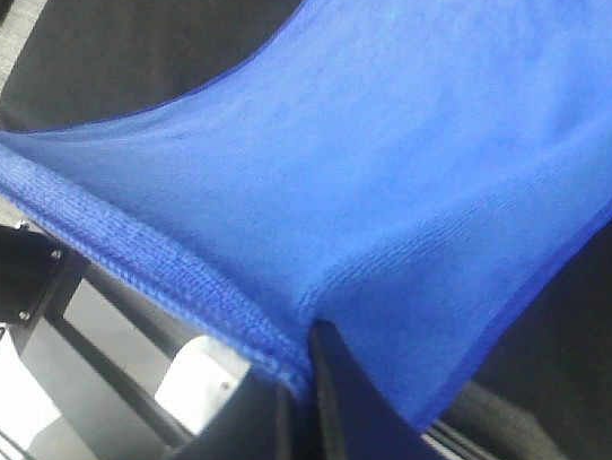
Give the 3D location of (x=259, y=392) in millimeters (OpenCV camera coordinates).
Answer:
(-7, 25, 89)

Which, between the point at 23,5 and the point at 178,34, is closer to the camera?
the point at 178,34

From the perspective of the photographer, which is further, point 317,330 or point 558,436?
point 558,436

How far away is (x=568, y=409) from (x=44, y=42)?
657mm

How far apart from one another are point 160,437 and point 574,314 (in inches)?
12.59

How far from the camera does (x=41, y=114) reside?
649mm

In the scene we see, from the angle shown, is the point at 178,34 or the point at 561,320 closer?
the point at 561,320

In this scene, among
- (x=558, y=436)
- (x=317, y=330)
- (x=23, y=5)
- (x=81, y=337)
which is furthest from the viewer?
(x=23, y=5)

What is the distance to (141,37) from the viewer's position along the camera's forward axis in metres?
0.601

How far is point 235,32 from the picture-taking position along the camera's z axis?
1.797 ft

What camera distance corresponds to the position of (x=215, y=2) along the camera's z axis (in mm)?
565

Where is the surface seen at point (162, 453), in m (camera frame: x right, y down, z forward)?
(-0.113, 0.176, 0.450)

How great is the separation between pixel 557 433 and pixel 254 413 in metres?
0.354

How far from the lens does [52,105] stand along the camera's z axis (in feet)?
2.114

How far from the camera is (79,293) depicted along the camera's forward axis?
20.72 inches

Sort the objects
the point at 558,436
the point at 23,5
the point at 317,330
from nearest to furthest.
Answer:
the point at 317,330
the point at 558,436
the point at 23,5

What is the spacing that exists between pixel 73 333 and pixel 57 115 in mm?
263

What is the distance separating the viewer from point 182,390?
458 mm

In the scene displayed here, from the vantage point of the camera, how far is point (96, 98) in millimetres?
615

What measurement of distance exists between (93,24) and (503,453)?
1.936 feet

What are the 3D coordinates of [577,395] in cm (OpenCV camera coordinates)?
(17.5, 10.6, 37.3)

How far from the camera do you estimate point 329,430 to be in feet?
0.263

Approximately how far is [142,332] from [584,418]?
34.1cm
